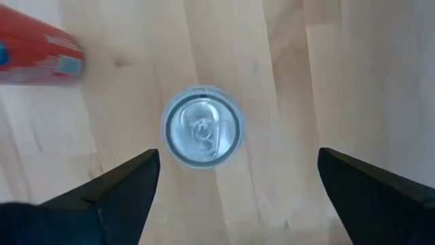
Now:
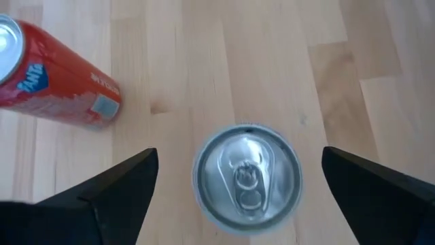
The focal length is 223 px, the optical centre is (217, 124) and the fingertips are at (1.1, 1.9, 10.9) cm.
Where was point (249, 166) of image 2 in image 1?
[204, 123]
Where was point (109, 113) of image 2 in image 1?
[75, 71]
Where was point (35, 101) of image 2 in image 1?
[1, 75]
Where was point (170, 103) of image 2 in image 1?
[134, 60]
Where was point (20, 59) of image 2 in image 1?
out of view
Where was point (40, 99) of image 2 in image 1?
[4, 72]
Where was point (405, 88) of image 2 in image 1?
[342, 33]
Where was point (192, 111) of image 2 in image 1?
[155, 67]
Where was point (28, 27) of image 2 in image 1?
out of view
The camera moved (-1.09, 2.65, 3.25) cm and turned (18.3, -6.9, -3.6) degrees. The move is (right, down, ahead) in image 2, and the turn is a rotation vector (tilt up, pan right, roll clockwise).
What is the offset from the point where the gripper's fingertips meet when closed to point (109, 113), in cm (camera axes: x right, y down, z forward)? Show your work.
In image 1: (75, 71)
Lens distortion: small
Without the rotation = (75, 71) rotated by (-18.3, 6.9, 3.6) degrees = (115, 137)
Parallax in y = 137 - 113 = 24 px
Pixels from centre = 137 - 124 = 13 px
Depth = (focal length · move down - pixels from centre · move ahead) / parallax = (223 · 2.65 - 13 · 3.25) / 24 = (590.95 - 42.25) / 24 = 548.7 / 24 = 22.9 cm
Right of the camera = (x - centre x) · depth / focal length = (109 - 217) · 22.9 / 223 = -11.1 cm
Down from the camera = (y - centre y) · depth / focal length = (113 - 124) · 22.9 / 223 = -1.1 cm
Offset = (right, down, depth) - fingertips = (-11.1, -1.1, 22.9) - (1.1, 1.9, 10.9) = (-12.2, -3.0, 12.0) cm
Would the fingertips close on that exact spot? no
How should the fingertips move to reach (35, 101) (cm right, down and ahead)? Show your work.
In image 1: (1, 75)
Lens distortion: small
Without the rotation = (1, 75) rotated by (-18.3, 6.9, 3.6) degrees = (53, 137)
Parallax in y = 137 - 101 = 36 px
Pixels from centre = 137 - 124 = 13 px
Depth = (focal length · move down - pixels from centre · move ahead) / parallax = (223 · 2.65 - 13 · 3.25) / 36 = (590.95 - 42.25) / 36 = 548.7 / 36 = 15.2 cm
Right of the camera = (x - centre x) · depth / focal length = (35 - 217) · 15.2 / 223 = -12.4 cm
Down from the camera = (y - centre y) · depth / focal length = (101 - 124) · 15.2 / 223 = -1.6 cm
Offset = (right, down, depth) - fingertips = (-12.4, -1.6, 15.2) - (1.1, 1.9, 10.9) = (-13.5, -3.5, 4.3) cm
Would the fingertips close on that exact spot? no
